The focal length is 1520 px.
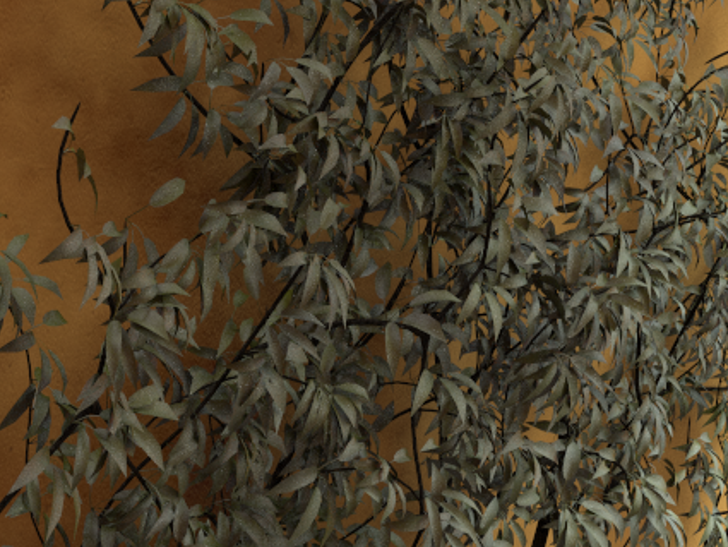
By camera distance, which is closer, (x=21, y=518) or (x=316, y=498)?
(x=316, y=498)

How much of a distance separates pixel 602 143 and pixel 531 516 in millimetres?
795

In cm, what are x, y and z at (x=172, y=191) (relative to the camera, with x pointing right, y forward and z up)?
(-26, 210, 11)

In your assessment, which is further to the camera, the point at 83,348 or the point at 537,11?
the point at 537,11

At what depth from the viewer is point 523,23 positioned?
256 cm

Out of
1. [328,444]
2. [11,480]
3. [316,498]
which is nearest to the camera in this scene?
[316,498]

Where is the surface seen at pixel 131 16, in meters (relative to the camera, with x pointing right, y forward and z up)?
(-0.36, 2.36, 0.40)

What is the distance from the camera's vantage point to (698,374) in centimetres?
380

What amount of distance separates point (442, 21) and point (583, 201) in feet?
1.96

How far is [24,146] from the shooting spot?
7.37 feet

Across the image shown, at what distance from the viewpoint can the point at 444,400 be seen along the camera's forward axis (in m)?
2.32

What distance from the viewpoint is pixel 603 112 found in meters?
2.63

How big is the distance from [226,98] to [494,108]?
0.45m

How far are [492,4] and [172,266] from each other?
35.9 inches

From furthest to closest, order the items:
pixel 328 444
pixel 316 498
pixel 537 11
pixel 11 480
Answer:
pixel 537 11, pixel 328 444, pixel 11 480, pixel 316 498

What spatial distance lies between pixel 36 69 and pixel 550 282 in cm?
84

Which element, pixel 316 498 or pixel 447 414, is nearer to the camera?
pixel 316 498

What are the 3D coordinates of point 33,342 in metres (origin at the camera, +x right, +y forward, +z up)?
(-0.40, 1.89, -0.08)

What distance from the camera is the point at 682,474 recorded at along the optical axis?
3124 mm

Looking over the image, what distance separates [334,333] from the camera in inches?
95.0

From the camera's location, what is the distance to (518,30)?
2.60m

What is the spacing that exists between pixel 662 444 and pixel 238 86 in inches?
50.7

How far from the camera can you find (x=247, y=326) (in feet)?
6.94
